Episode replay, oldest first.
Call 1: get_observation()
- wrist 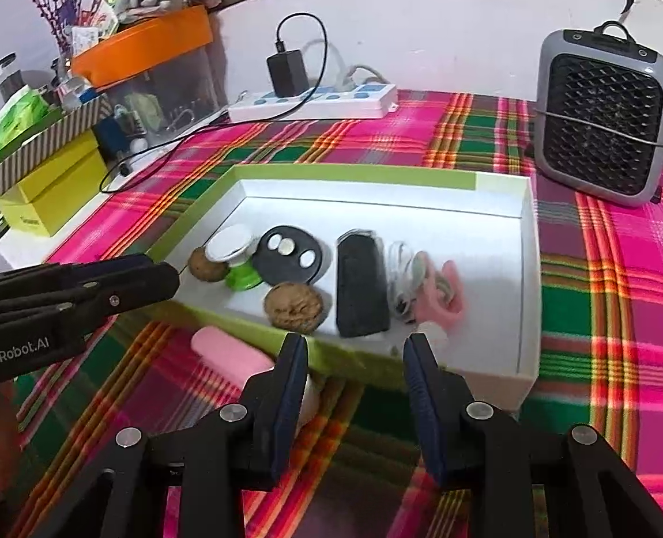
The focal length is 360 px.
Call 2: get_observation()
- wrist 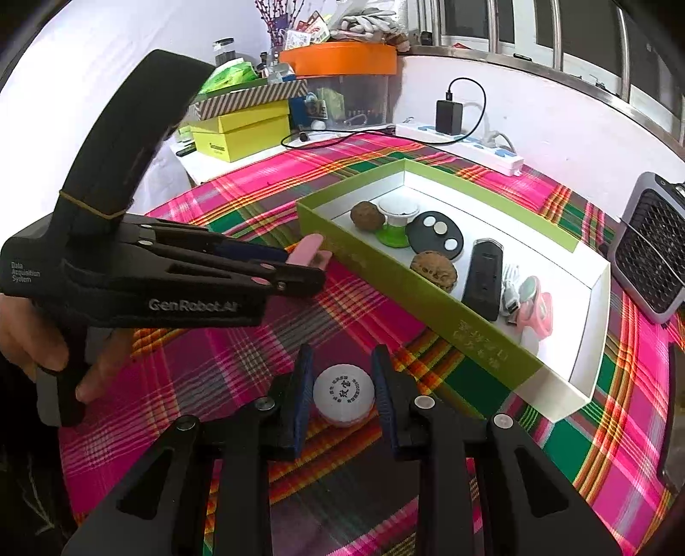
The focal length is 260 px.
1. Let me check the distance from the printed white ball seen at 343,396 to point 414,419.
37 mm
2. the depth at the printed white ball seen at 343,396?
104 mm
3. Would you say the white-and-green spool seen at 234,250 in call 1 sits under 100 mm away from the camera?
no
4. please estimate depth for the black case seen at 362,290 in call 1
185 mm
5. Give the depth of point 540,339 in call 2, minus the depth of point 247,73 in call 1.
-452 mm
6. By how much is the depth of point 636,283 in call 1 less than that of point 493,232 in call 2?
51 mm
